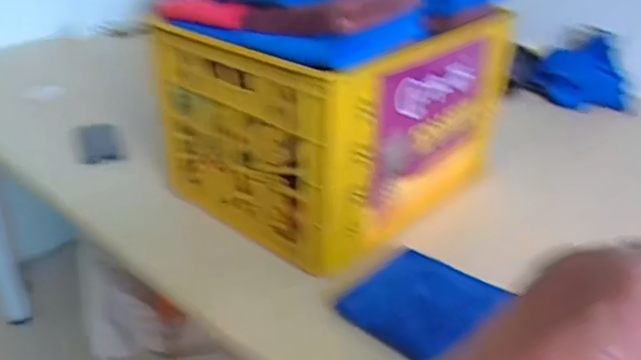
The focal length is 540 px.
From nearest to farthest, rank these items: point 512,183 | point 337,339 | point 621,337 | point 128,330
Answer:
point 621,337 < point 337,339 < point 128,330 < point 512,183

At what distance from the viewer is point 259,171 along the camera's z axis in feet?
2.57

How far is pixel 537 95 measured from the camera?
1.44m

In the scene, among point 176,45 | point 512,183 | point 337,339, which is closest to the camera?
point 337,339

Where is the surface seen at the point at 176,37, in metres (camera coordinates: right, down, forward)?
(-0.208, -0.206, 0.770)

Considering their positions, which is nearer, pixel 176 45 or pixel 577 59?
pixel 176 45

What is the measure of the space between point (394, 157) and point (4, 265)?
1424 mm

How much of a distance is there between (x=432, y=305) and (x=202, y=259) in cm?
33.1

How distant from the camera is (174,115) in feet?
2.88

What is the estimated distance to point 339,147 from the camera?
2.185ft

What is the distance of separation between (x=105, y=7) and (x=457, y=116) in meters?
1.95

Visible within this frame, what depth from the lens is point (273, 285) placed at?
2.382 feet

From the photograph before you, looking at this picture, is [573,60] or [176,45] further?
[573,60]

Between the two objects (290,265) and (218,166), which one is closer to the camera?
(290,265)

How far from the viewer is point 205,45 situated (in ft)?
2.42

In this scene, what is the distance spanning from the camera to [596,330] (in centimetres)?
18.5

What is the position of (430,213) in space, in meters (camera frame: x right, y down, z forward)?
(0.348, 0.107, 1.719)

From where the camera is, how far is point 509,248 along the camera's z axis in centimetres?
163.3

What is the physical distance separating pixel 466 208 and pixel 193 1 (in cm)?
118.2

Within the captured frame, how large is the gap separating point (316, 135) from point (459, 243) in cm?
118.5

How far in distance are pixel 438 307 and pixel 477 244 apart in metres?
1.09

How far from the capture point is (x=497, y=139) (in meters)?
1.59

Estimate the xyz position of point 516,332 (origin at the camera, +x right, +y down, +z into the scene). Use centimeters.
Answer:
(6.9, 5.4, 19.3)
